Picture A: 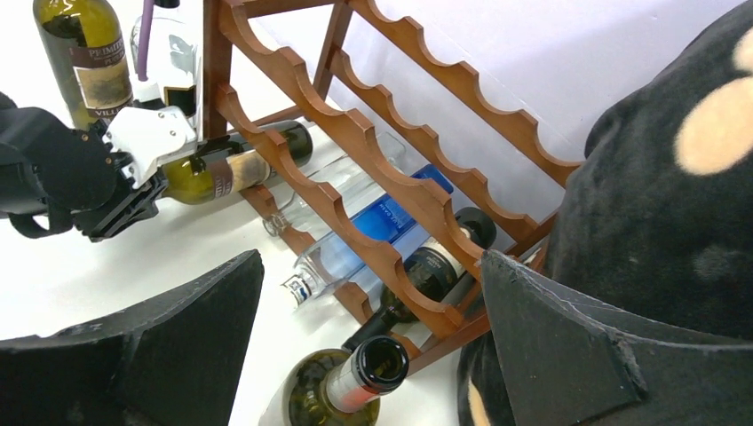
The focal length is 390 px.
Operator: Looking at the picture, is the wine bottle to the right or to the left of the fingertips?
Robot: left
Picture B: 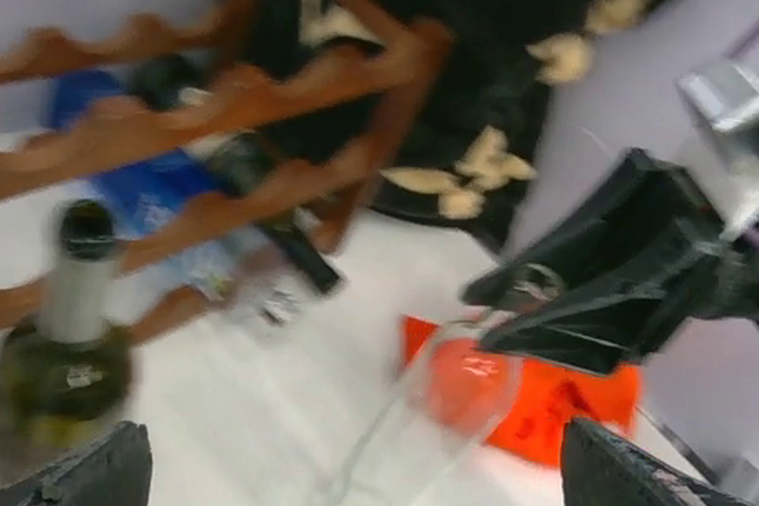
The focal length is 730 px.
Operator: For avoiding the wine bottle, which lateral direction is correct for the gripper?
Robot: right
